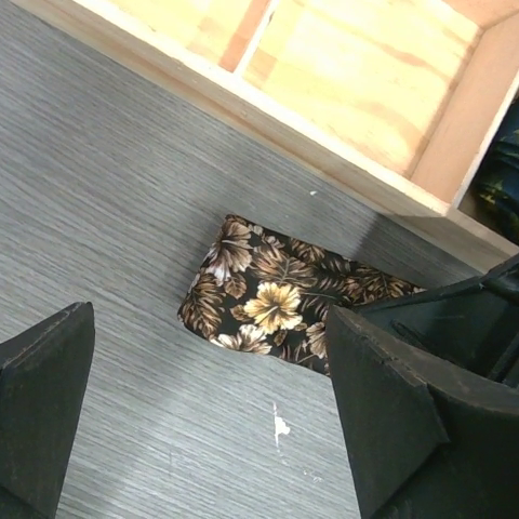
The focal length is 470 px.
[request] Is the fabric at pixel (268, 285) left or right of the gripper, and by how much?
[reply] Right: 2.7 cm.
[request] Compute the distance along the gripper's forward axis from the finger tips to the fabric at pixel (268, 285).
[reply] 4.9 cm.
